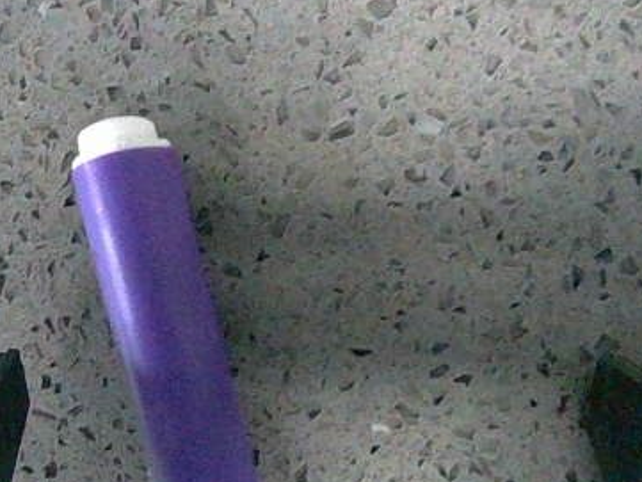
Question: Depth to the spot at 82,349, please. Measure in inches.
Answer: 4.1 in.

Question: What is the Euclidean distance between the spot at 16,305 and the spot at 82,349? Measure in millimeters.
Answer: 12 mm.

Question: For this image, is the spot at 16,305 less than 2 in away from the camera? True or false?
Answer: False.

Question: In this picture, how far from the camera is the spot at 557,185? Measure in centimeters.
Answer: 10.5 cm.

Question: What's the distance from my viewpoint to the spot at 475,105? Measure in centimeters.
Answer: 10.5 cm.

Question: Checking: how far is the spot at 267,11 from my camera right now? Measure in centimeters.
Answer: 10.6 cm.

